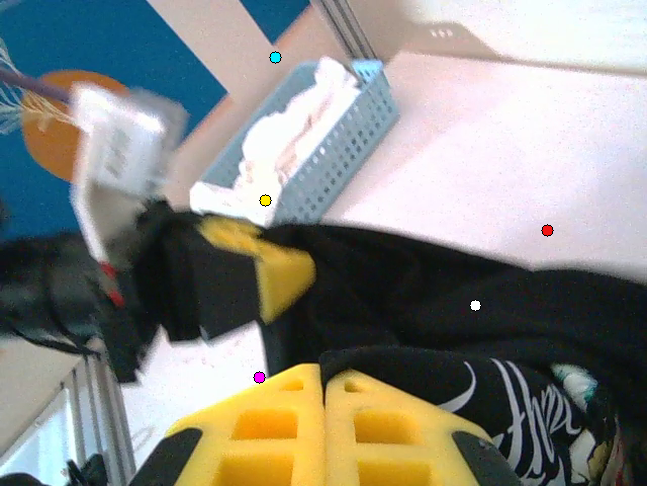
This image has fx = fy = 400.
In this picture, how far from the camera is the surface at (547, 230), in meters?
About 0.367 m
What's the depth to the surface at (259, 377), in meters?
About 0.459 m
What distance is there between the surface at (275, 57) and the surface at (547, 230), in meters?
About 0.510 m
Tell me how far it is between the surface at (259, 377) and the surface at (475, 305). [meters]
About 0.302 m
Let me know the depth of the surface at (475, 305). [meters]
About 0.234 m
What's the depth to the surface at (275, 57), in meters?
About 0.664 m
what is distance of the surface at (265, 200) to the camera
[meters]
About 0.475 m
